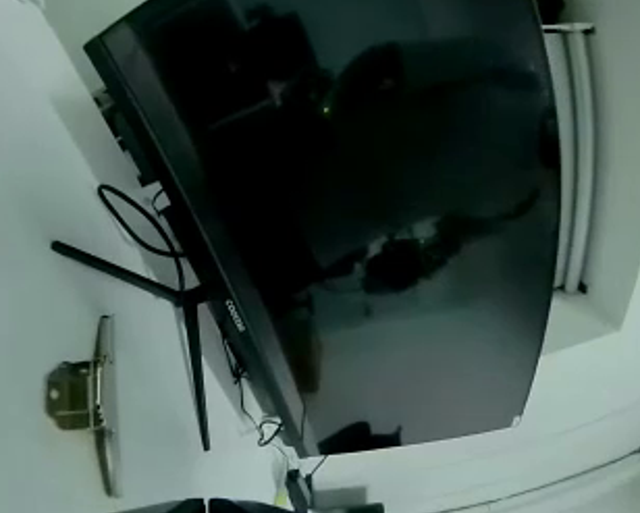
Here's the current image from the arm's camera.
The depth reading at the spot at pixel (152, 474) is 9.1 in.
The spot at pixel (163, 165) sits 10.5 in from the camera.
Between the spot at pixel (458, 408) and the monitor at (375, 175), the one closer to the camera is the monitor at (375, 175).
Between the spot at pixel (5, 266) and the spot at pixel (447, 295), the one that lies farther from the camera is the spot at pixel (447, 295).
